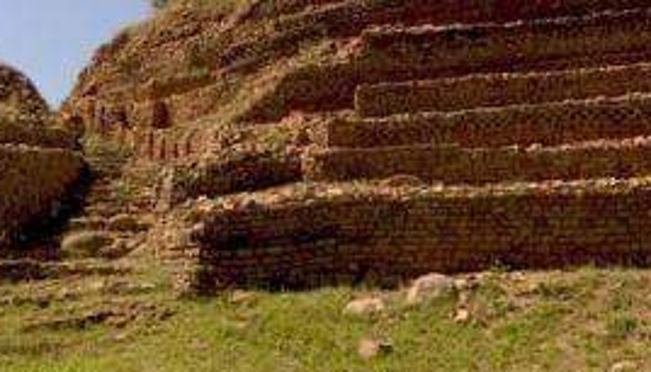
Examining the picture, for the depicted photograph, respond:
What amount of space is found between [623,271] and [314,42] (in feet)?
27.9

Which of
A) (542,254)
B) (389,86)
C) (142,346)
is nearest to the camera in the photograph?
(142,346)

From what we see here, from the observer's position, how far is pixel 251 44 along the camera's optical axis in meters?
17.6

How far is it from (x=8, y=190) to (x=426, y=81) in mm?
5863

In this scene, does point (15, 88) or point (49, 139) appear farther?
point (15, 88)

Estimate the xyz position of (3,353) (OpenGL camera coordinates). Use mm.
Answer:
(-2752, -1452, -8203)

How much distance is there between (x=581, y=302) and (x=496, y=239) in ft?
4.38

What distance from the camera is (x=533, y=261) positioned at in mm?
10095

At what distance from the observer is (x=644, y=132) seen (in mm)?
12149

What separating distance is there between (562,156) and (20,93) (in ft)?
32.8

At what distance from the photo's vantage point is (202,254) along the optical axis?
978 centimetres

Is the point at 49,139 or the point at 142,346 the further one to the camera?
the point at 49,139

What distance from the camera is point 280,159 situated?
11863 mm

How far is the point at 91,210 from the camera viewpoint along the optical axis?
1330cm

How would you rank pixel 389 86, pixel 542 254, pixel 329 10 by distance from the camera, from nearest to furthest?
pixel 542 254, pixel 389 86, pixel 329 10

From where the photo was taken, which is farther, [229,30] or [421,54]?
[229,30]

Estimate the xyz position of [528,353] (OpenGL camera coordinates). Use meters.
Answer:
(1.55, -1.30, -8.23)

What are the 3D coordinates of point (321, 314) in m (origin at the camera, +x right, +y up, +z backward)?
(-0.06, -1.15, -9.06)

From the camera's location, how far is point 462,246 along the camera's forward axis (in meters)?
10.0

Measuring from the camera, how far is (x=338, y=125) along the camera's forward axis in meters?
12.4

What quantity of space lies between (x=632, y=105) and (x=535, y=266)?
10.4 ft

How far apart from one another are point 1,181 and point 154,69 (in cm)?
879

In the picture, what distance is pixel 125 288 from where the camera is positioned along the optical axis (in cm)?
996
